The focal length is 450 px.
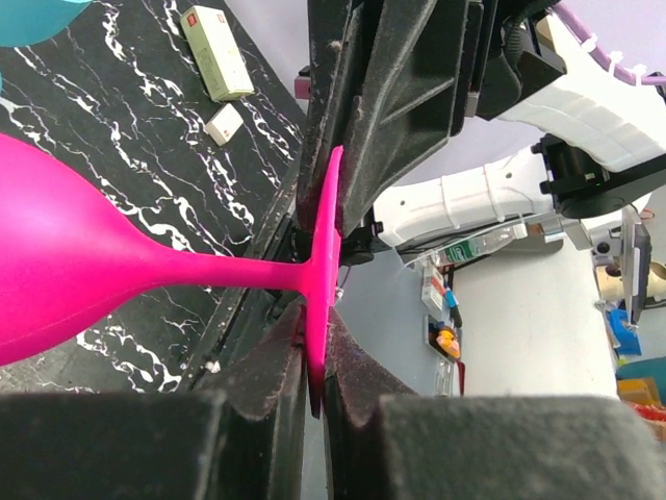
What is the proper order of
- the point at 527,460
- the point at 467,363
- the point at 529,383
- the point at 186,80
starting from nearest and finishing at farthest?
1. the point at 527,460
2. the point at 186,80
3. the point at 529,383
4. the point at 467,363

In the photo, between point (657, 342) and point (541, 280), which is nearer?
point (657, 342)

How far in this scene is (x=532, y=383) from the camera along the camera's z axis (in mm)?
2409

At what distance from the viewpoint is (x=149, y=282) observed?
0.127 m

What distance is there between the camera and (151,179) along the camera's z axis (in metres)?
0.474

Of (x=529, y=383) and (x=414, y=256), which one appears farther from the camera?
(x=529, y=383)

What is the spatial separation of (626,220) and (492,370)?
196.3cm

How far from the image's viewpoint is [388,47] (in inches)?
5.33

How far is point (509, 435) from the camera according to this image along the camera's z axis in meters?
0.031

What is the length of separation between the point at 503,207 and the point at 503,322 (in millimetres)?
2467

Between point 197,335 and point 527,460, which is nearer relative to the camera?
point 527,460

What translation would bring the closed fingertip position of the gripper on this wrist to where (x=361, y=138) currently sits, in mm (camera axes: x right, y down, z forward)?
(15, -51, -20)

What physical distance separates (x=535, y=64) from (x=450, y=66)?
0.149 meters

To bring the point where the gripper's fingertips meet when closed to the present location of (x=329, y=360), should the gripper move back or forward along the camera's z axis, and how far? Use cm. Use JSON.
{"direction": "back", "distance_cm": 5.7}

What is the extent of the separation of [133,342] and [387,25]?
0.374 metres

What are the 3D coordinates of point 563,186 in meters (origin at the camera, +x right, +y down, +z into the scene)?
(0.234, -0.064, 0.462)

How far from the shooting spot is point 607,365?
2.332 meters

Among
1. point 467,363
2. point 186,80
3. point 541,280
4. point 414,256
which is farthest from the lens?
point 541,280

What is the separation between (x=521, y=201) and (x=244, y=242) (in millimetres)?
329

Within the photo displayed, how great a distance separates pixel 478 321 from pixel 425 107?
2.849 m

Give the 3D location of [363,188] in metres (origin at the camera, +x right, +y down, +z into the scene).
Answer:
(0.009, -0.018, 0.135)

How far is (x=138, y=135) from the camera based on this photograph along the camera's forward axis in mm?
474

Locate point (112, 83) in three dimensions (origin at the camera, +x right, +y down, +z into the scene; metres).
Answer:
(-0.231, -0.174, 0.463)

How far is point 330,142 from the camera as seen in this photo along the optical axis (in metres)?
0.133

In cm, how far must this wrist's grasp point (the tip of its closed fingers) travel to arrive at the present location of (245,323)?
40.7

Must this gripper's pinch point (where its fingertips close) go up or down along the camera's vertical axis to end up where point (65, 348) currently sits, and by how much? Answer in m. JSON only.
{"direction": "down", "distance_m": 0.062}

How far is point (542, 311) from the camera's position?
271.1cm
